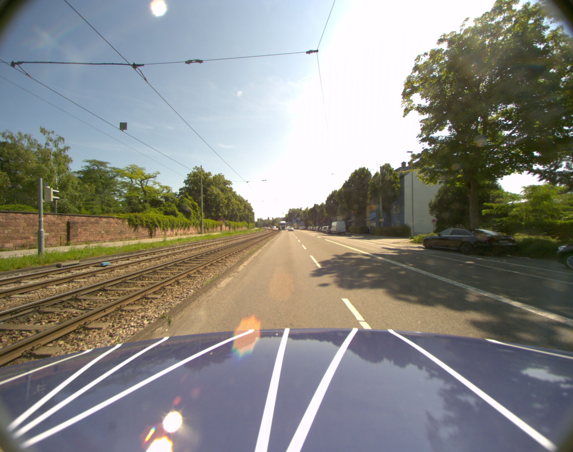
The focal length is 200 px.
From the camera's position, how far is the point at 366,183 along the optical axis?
3928cm

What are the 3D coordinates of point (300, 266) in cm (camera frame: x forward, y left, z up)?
(807, -52, -154)

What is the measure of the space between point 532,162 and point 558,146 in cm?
110

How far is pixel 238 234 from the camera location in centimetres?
3432

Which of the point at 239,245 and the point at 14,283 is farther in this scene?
the point at 239,245

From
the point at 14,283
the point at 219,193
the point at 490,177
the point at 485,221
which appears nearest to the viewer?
the point at 14,283

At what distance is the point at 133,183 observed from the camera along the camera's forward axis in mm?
45703

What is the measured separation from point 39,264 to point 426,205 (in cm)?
3832

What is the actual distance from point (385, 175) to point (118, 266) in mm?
32013

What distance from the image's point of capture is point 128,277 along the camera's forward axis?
22.5 ft

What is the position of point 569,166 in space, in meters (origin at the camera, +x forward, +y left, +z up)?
(22.11, -30.92, 6.78)

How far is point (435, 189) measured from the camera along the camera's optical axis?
1203 inches

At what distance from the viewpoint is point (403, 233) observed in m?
30.1

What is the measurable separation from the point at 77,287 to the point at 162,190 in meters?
40.9

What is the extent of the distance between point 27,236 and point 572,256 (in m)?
24.8

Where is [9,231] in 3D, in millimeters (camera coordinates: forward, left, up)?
(10477, 14474, -192)

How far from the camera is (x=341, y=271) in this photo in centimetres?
716

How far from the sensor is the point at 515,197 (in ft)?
50.4

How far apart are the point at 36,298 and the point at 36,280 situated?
2166 millimetres

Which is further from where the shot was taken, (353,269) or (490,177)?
(490,177)

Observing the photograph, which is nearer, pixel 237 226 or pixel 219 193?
pixel 219 193

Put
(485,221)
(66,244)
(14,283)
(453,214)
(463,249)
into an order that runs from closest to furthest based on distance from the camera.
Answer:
(14,283), (463,249), (66,244), (485,221), (453,214)

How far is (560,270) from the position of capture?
7.64 meters
